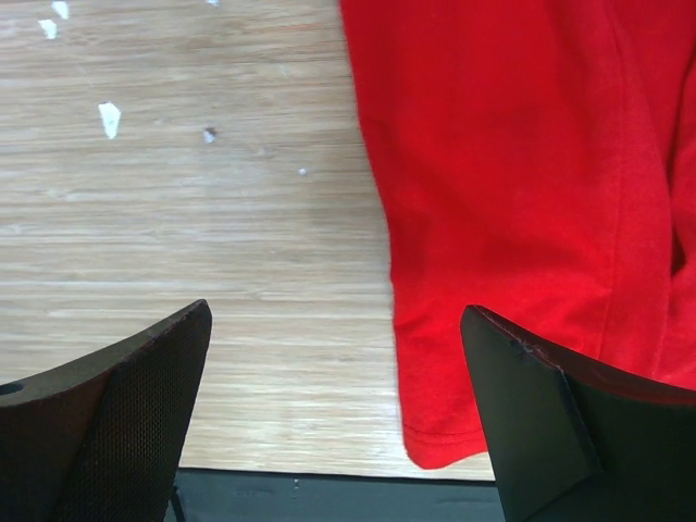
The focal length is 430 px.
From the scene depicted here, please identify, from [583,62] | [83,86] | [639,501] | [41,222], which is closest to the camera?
[639,501]

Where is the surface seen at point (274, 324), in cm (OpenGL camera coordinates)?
(-4.0, -3.3, -23.2)

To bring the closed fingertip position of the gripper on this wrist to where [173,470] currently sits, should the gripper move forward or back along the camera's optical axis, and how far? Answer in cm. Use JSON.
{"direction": "back", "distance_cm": 3.2}

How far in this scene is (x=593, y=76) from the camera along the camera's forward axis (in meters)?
0.17

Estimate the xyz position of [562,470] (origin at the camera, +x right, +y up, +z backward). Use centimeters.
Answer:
(4.3, -4.1, -8.5)

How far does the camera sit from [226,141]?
19.4 centimetres

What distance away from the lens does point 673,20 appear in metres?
0.16

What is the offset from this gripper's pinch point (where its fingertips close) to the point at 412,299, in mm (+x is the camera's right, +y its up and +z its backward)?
(35, 0, -67)

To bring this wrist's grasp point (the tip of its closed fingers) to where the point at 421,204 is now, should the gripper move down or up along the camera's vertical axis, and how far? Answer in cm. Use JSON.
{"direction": "up", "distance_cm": 4.5}

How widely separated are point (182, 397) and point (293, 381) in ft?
0.42

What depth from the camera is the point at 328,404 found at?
25.1 centimetres

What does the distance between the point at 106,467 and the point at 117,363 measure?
20mm

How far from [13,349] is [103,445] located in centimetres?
23.5

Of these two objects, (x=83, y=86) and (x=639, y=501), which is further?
(x=83, y=86)

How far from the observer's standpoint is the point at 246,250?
0.707ft

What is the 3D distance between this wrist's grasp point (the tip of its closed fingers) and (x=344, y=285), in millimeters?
70

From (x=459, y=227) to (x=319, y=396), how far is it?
12.7 cm

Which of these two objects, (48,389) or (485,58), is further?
(485,58)

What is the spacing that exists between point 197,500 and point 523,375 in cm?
28.2

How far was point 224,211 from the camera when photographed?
0.21 metres

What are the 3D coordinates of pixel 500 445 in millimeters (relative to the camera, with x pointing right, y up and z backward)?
(42, -50, -116)

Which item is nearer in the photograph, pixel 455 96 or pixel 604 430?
pixel 604 430

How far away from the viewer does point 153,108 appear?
0.627ft

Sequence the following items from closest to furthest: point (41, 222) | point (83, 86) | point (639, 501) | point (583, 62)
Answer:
point (639, 501) → point (583, 62) → point (83, 86) → point (41, 222)

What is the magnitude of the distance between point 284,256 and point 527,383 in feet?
0.46

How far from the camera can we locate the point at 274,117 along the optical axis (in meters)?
0.19

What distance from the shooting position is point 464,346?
0.486 feet
